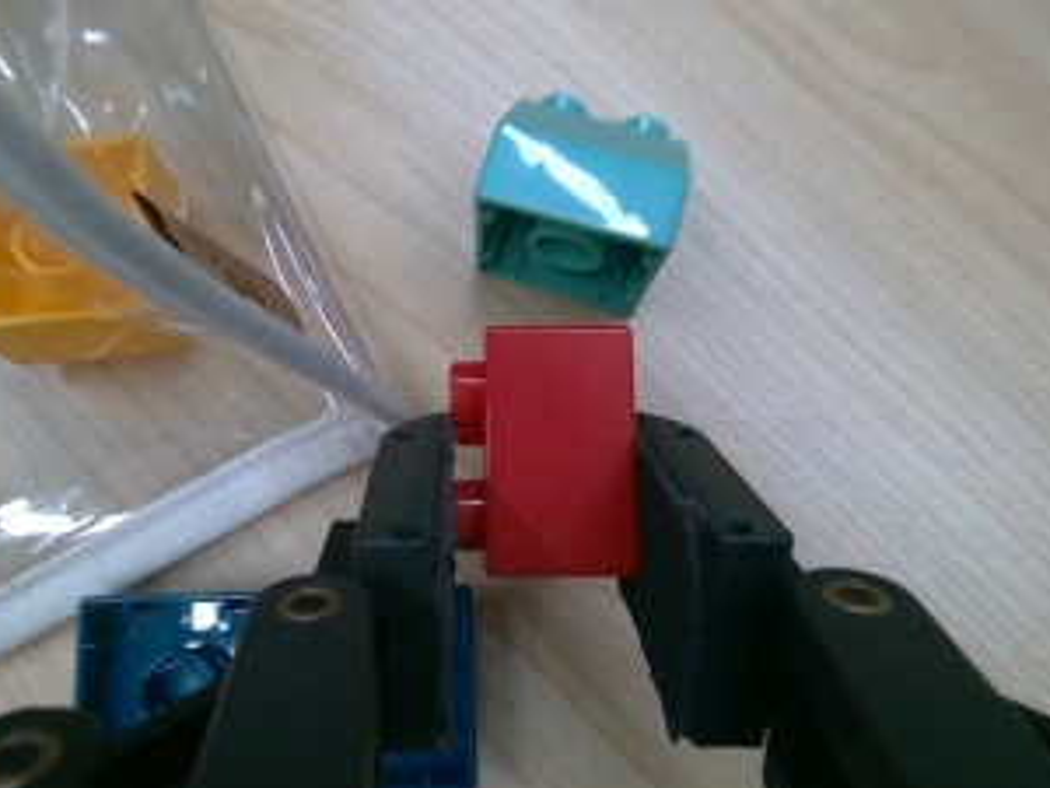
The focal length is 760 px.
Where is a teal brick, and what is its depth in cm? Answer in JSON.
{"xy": [582, 201], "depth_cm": 11.6}
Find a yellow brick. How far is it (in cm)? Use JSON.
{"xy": [36, 253], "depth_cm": 12.4}
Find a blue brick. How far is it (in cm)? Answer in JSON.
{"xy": [159, 660], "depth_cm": 12.1}
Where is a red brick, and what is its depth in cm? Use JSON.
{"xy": [565, 450], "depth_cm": 9.5}
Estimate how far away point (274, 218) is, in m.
0.150
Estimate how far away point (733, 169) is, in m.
0.151
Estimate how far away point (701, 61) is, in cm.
15.6
